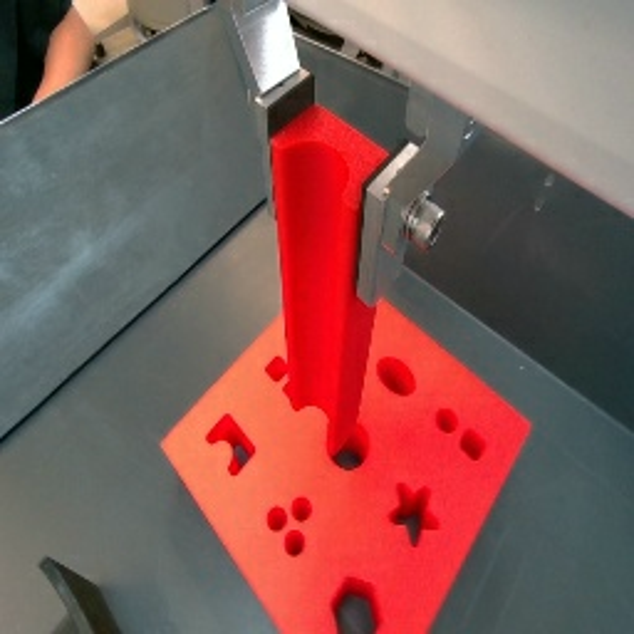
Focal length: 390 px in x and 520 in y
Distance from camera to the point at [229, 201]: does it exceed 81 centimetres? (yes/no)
No.
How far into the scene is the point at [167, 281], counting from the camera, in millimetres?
It's 482 millimetres away.
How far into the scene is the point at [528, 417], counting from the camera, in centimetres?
Somewhere near 38.2 centimetres.
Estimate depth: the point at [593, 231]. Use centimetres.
Approximately 33.3 centimetres.
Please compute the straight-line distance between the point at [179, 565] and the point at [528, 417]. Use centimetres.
I get 34.6 centimetres.
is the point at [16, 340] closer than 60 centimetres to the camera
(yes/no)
Yes.
